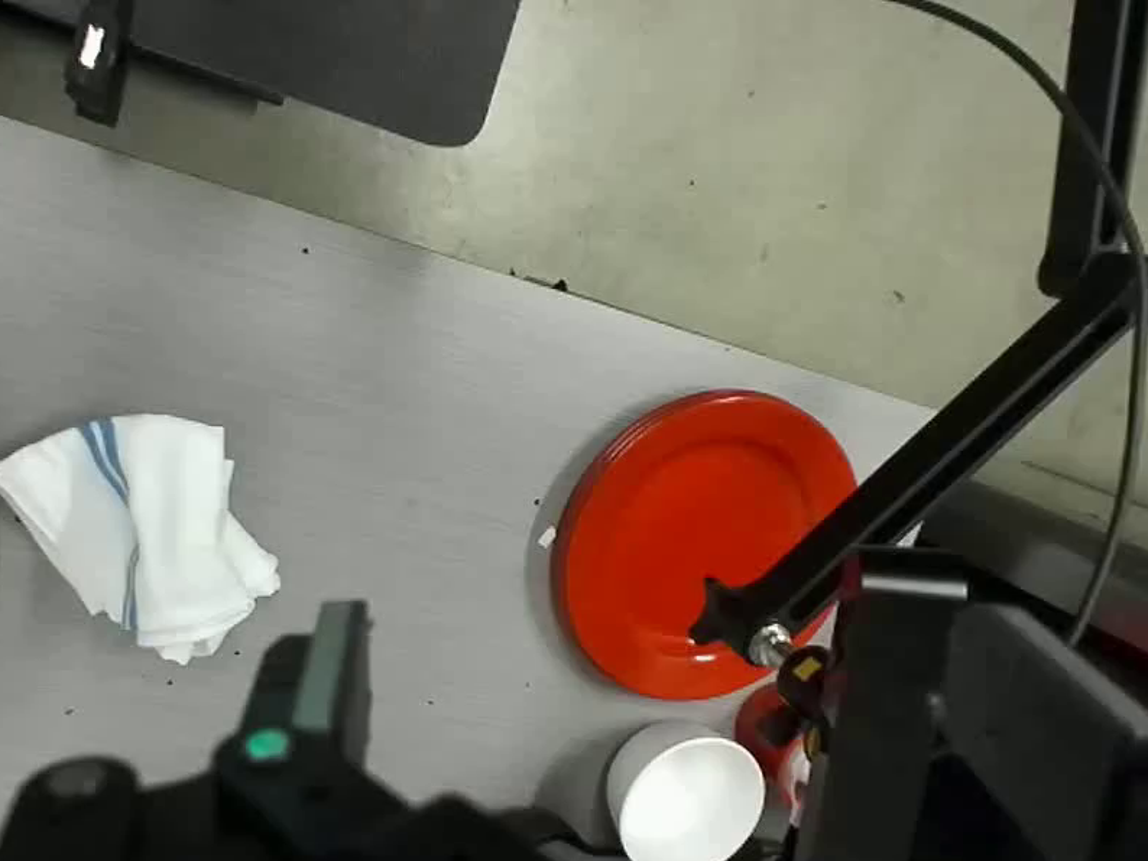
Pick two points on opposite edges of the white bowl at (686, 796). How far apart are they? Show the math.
Real size ≈ 12.3 cm
Opposite edges: (605, 796), (764, 796)
Size in the image = 764 - 605 = 159 px
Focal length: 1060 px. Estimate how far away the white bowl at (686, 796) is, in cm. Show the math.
Depth = focal length * real size / size in the image = 1060 * 12.3 / 159 = 82.0 cm
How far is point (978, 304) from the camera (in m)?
1.734
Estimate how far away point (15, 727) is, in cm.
69.3
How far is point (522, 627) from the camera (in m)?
0.764
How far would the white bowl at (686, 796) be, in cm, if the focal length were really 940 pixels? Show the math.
Depth = focal length * real size / size in the image = 940 * 12.3 / 159 = 72.7 cm
